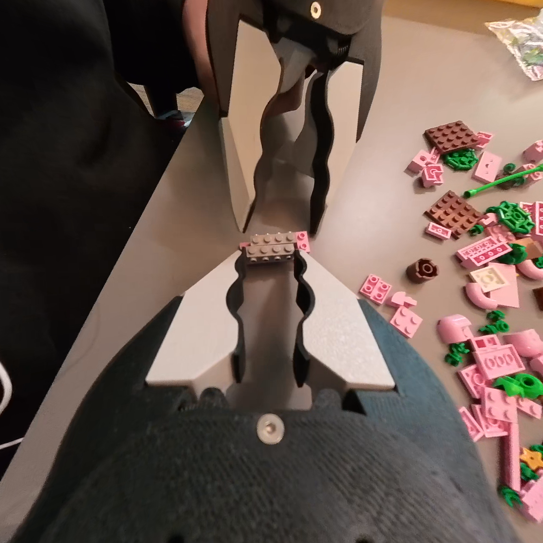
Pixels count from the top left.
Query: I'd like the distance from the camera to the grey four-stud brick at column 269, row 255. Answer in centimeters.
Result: roughly 15.0 cm
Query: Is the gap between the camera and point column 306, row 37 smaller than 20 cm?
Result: yes
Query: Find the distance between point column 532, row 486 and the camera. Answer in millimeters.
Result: roughly 119 mm
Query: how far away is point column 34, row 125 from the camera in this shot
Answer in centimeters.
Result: roughly 13.4 cm
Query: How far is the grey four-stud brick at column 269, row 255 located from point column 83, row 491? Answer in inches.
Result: roughly 4.9 in
